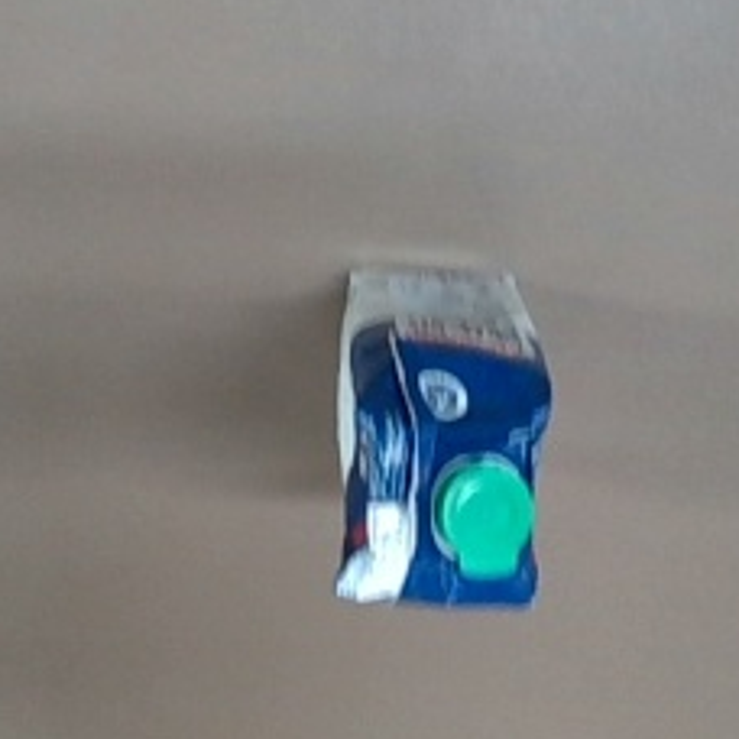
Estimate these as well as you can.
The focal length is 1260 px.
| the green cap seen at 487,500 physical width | 3.2 centimeters. |
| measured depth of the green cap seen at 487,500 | 40.1 centimeters. |
